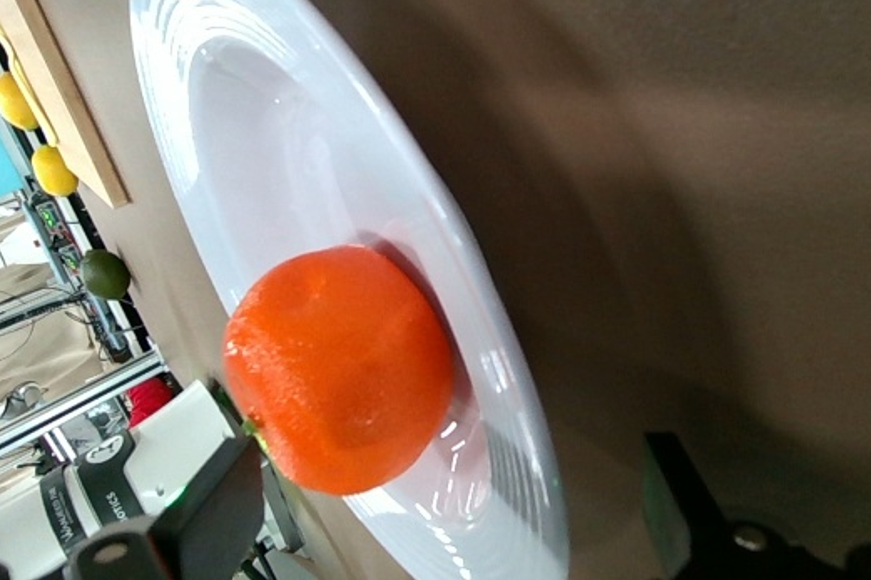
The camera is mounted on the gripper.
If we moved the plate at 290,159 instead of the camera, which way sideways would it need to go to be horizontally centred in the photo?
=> right
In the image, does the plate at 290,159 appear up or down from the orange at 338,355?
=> up
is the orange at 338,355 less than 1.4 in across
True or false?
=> false
